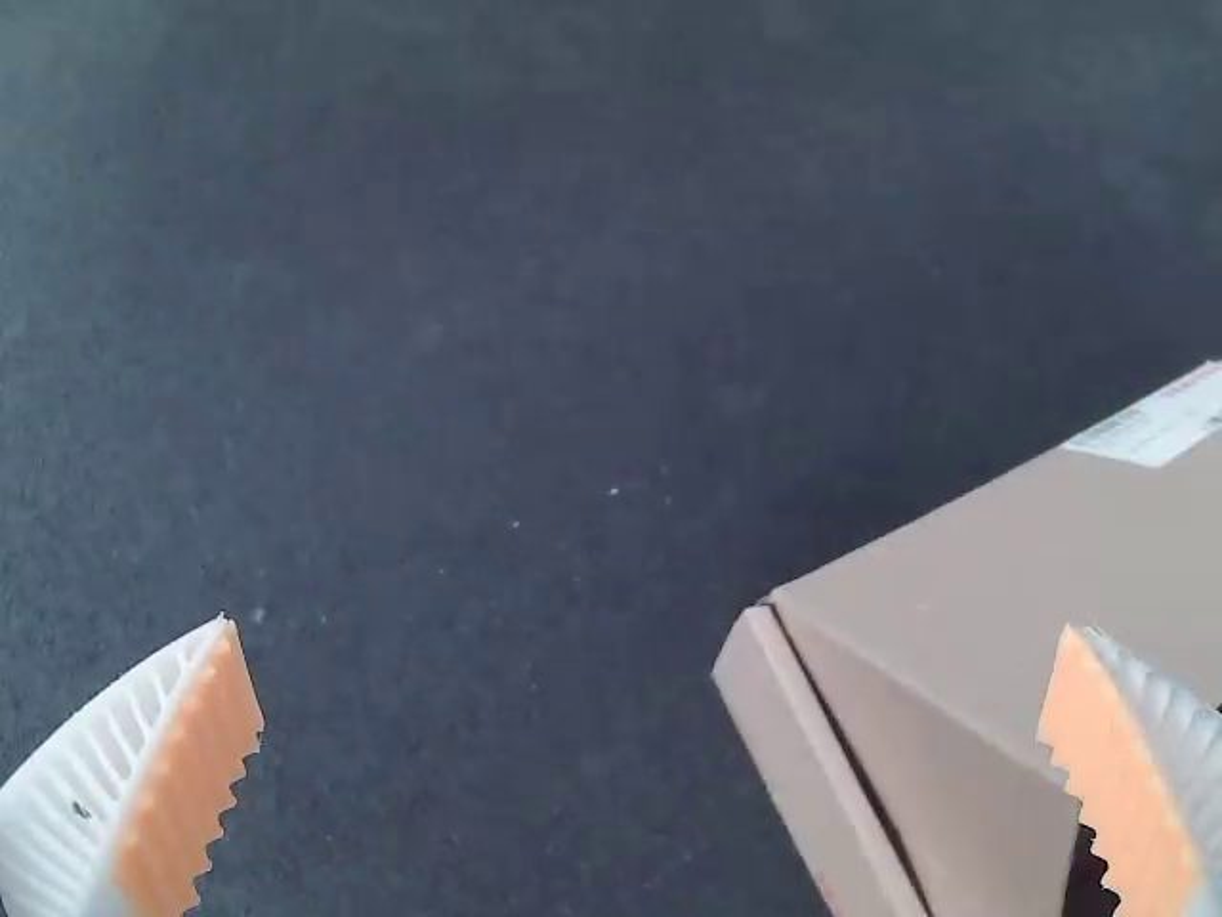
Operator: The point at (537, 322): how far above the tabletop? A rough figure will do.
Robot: 0 inches
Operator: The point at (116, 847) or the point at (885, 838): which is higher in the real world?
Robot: the point at (116, 847)
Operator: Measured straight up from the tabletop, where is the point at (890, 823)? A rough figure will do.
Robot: 3 inches
